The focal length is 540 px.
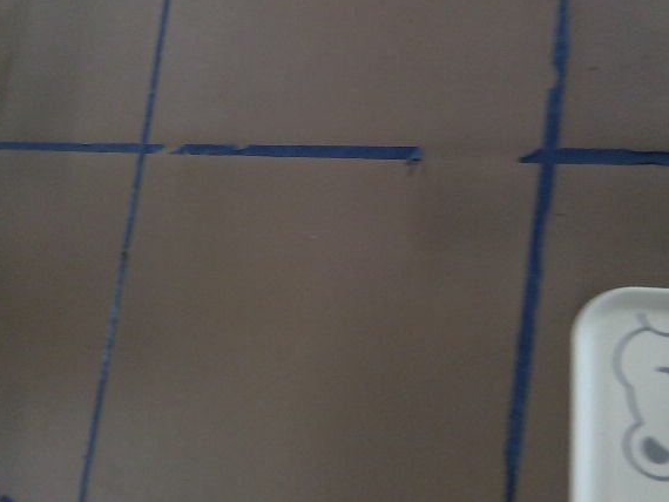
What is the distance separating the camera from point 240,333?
0.459 m

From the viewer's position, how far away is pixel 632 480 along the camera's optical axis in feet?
0.971

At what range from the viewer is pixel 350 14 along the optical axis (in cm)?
44.1

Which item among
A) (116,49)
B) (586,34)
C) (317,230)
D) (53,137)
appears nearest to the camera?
(586,34)

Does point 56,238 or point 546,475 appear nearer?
point 546,475

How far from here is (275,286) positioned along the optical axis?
446 millimetres

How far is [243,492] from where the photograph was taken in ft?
1.431

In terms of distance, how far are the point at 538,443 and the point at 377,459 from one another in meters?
0.112

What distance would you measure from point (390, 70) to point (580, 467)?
30.0cm

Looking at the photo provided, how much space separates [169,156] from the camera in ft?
1.743

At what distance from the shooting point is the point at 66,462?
0.555 metres

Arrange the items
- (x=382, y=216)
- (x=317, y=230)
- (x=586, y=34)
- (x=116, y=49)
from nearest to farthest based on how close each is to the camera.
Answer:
1. (x=586, y=34)
2. (x=382, y=216)
3. (x=317, y=230)
4. (x=116, y=49)

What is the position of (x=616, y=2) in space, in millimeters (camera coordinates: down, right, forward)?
(-157, 178, 335)

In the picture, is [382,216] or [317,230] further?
[317,230]

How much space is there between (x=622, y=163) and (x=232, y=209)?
30.7 centimetres

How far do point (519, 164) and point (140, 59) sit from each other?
1.372 feet

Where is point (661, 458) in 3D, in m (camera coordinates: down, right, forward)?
(0.113, 0.179, 0.291)

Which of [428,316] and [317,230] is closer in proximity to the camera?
[428,316]

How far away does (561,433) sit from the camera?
12.59 inches

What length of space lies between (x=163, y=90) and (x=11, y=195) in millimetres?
271

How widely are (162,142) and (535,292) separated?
1.251 ft

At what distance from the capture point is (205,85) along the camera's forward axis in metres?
0.518

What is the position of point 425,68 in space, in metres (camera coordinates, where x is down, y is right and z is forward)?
(-0.135, 0.067, 0.399)
